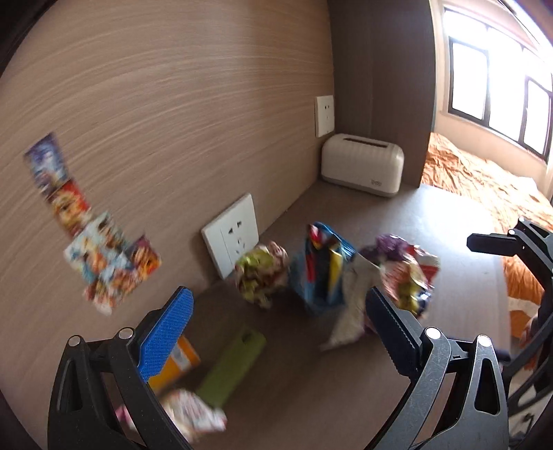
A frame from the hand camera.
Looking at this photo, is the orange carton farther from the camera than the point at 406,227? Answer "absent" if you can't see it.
no
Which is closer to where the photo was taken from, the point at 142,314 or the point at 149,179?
the point at 149,179
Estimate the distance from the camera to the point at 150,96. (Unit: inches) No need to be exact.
approximately 5 in
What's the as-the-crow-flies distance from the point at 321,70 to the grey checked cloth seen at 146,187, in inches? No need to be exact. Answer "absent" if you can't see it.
absent
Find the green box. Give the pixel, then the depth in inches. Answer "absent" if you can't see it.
232,367, 7 in
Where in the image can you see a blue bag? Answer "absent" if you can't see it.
323,267
